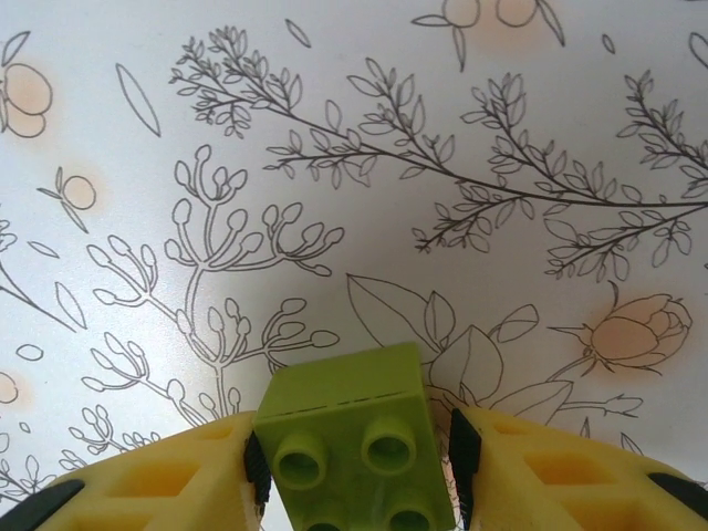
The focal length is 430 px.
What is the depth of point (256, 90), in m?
0.08
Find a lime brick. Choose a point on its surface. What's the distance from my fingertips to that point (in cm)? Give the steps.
Where the fingertips would meet: at (362, 429), depth ≈ 9.3 cm
Lime brick: at (349, 404), depth ≈ 7.6 cm
Ahead = object depth − fingertip depth = 7.6 − 9.3 = -1.7 cm
Right of the fingertips ≈ -0.3 cm
Down from the fingertips ≈ -1.1 cm
Distance = √(ahead² + right² + down²) = √((-1.7)² + (-0.3)² + (-1.1)²) = 2.0 cm
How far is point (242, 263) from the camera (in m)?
0.09
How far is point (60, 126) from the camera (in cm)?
8.3
